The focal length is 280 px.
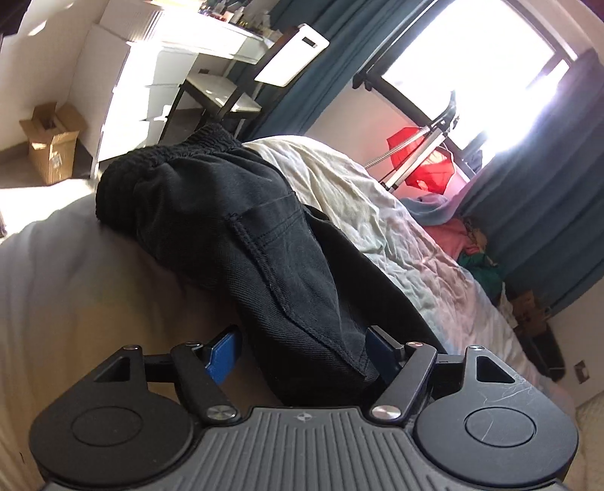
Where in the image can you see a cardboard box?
(53, 144)

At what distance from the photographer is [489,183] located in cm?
140.8

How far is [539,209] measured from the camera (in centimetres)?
143.3

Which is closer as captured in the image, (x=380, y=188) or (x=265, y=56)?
(x=380, y=188)

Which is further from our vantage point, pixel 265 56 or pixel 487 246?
pixel 487 246

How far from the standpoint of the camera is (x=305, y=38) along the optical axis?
100.8 centimetres

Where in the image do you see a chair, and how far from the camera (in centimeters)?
(223, 91), 130.9 centimeters

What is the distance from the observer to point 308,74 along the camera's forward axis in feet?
5.172

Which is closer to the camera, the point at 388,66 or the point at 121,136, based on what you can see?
the point at 121,136

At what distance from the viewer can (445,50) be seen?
137.9cm

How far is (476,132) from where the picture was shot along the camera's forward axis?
1.588m

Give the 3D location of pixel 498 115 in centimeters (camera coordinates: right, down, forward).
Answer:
(136.6, -105.0, 145.4)

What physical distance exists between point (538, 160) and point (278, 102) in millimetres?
1802

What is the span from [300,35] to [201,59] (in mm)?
799

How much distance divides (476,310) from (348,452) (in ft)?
2.862

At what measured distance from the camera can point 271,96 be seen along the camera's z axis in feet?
5.529

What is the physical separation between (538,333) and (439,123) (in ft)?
5.386

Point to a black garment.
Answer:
(227, 212)

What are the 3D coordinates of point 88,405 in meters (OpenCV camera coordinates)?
(-0.057, 0.037, 0.051)

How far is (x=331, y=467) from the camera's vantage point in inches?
1.77
